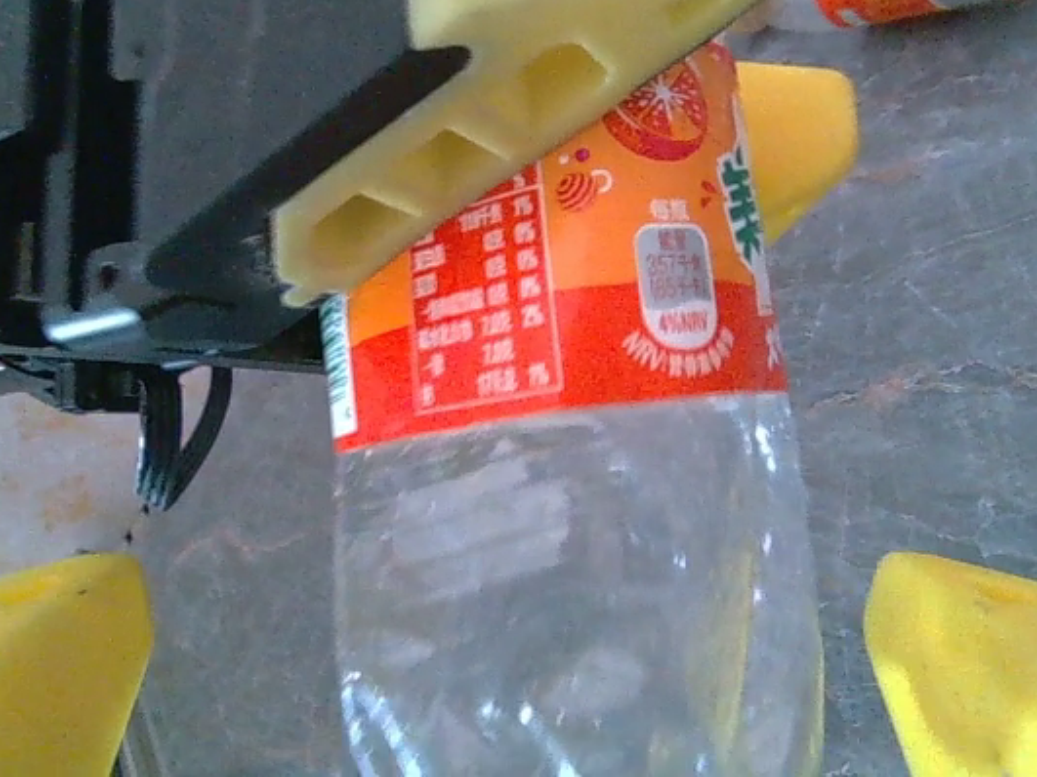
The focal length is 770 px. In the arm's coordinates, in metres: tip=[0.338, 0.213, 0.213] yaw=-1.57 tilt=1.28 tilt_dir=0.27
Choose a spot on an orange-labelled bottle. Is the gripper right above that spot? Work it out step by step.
Orange-labelled bottle: pixel (557, 485)
Where the gripper would land: (508, 589)
Gap right in the image ≈ 0.019 m
Gap up in the image ≈ 0.001 m
Image right, in the arm's axes = (cos(yaw), sin(yaw)) = (cos(-1.57), sin(-1.57)) = (0.001, -1.000)
Image up, in the arm's axes = (-sin(yaw), cos(yaw)) = (1.000, 0.001)
Move = gap right × image right + gap up × image up = 0.019 × (0.001, -1.000) + 0.001 × (1.000, 0.001) = (0.001, -0.019) m
Target = tip + move = (0.338, 0.213) + (0.001, -0.019) = (0.339, 0.194) m
Distance to move = √(0.001² + (-0.019)²) = 0.019 m
Lined up (within 0.02 m)? 0.019 < 0.02, so yes
